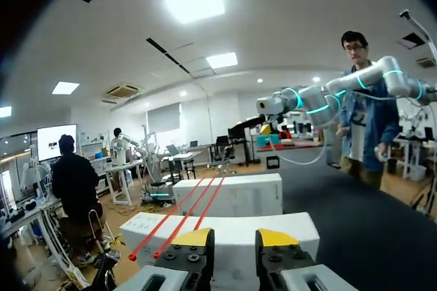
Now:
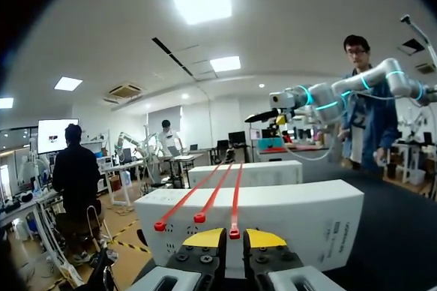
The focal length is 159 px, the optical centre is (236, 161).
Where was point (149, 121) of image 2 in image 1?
[149, 119]
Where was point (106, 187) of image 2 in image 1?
[107, 187]
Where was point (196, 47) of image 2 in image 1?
[191, 45]
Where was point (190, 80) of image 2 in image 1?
[188, 78]
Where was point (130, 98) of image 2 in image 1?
[128, 98]
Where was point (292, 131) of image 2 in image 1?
[292, 125]
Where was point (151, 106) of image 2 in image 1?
[150, 105]
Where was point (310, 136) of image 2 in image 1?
[310, 130]
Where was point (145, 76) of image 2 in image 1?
[141, 76]
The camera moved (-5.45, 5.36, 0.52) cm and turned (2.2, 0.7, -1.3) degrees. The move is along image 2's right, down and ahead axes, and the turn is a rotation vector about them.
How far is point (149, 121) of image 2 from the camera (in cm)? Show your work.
Match in image 1: (149, 119)
Lens distortion: too large to triangulate
Estimated depth ≈ 542.6 cm
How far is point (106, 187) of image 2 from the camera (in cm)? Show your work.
Match in image 1: (107, 187)
Lens distortion: too large to triangulate
Estimated depth ≈ 323.6 cm
